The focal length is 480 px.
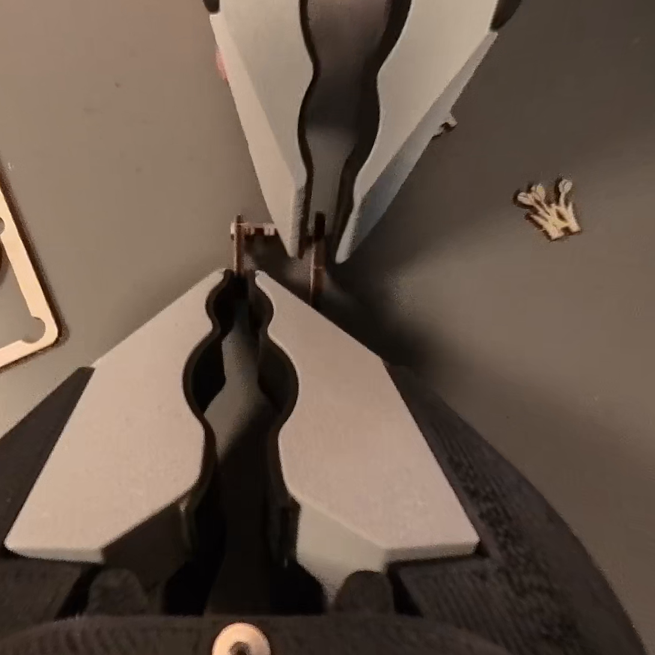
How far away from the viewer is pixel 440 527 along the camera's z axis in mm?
71

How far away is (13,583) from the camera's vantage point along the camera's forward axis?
0.054 m

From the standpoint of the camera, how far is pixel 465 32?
114 mm

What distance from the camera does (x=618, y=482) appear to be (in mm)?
156

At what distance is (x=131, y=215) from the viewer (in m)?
0.150

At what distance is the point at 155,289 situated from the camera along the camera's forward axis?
14.5 cm

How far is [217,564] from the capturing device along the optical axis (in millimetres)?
128

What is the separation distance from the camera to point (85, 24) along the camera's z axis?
0.547 feet
